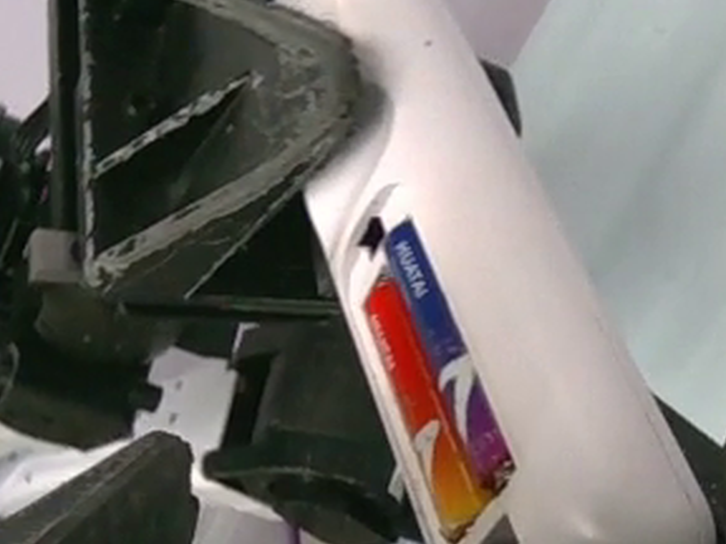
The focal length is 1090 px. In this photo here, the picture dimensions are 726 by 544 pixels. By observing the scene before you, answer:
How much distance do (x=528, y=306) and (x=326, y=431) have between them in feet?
0.88

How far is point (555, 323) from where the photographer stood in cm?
14.0

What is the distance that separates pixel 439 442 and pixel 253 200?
0.06 m

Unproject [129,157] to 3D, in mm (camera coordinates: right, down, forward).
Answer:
(-45, -22, 217)

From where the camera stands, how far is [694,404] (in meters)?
0.43

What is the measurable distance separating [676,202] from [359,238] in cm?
35.7

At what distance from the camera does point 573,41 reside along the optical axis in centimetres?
63.6

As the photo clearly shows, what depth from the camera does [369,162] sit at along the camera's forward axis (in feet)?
0.56

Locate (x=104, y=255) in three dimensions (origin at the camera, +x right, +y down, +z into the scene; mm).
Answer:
(-48, -3, 211)

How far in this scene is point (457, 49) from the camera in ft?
0.57

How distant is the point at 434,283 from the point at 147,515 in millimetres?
50

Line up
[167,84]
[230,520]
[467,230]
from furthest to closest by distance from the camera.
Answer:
[230,520] > [167,84] > [467,230]

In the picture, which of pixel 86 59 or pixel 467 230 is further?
pixel 86 59

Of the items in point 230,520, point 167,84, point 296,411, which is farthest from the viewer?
point 230,520

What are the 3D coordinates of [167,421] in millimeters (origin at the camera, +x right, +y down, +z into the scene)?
(-78, 61, 442)

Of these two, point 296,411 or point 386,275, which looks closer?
point 386,275

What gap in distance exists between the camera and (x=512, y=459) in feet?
0.44

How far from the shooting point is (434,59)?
17.1 centimetres

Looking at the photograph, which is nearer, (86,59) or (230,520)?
(86,59)

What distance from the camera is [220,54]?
8.00 inches

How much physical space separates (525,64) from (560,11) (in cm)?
3.8

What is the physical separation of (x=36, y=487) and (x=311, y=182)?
1.235ft

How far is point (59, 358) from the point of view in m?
0.34
